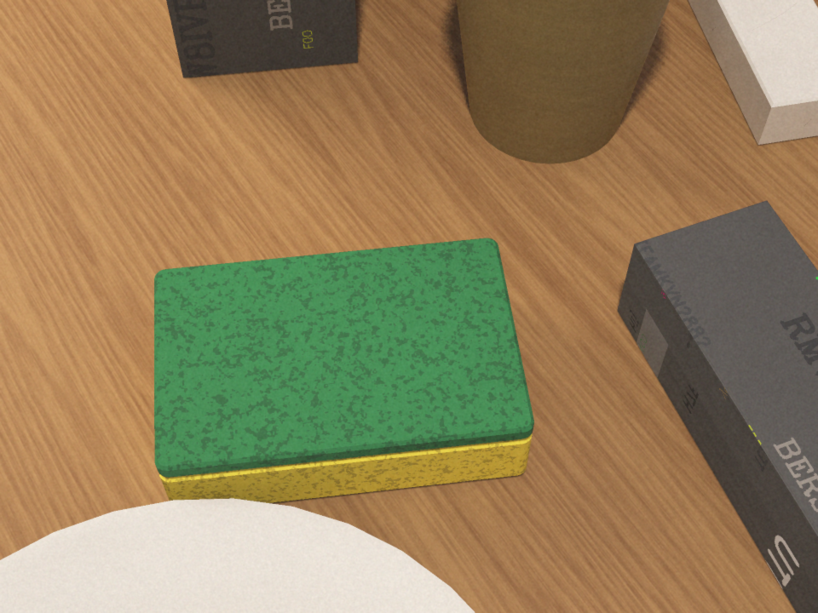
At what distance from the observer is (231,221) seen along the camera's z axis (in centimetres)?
41.3

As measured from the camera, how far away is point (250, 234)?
1.346 ft

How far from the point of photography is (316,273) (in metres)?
0.36

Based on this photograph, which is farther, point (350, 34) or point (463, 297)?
point (350, 34)

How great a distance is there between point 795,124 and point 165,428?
0.25m

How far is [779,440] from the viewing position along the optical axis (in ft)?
1.06

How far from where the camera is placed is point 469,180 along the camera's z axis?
1.390ft

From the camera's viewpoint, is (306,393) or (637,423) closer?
(306,393)

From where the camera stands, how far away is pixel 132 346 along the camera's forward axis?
0.38 metres

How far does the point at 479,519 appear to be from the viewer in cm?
35.1

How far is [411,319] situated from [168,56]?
0.17m

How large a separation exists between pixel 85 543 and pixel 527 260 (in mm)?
170

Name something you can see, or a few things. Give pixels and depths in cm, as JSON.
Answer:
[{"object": "sponge", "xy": [337, 374], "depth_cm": 34.4}]

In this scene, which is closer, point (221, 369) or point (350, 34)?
point (221, 369)

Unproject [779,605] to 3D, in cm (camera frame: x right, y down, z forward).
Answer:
(10.4, 8.4, 33.6)

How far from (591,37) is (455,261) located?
81 millimetres

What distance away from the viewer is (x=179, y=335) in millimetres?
351

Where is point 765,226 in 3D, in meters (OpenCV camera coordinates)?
(0.109, -0.024, 0.364)
